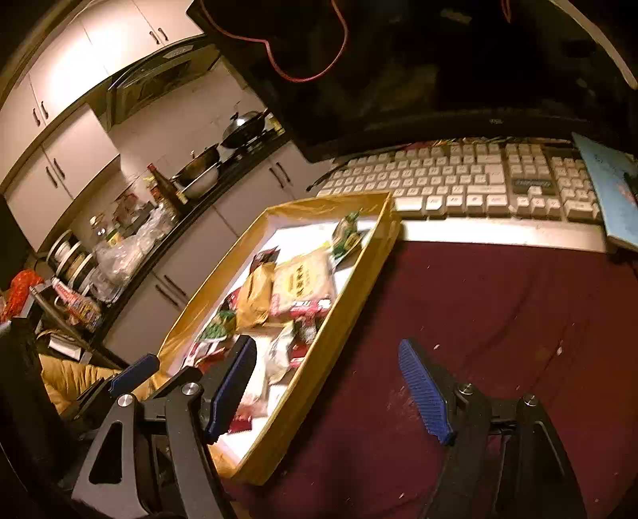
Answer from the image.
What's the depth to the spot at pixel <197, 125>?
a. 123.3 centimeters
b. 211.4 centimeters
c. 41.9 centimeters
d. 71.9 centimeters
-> a
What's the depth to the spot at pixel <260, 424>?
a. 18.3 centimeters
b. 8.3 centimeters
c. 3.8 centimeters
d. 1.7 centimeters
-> a
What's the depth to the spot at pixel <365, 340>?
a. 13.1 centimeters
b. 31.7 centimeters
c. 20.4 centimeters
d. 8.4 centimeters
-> c
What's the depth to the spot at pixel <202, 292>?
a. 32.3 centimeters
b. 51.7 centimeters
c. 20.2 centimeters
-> a
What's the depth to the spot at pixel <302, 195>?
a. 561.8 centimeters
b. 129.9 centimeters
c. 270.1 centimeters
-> b
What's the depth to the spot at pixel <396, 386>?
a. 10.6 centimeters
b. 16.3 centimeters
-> b
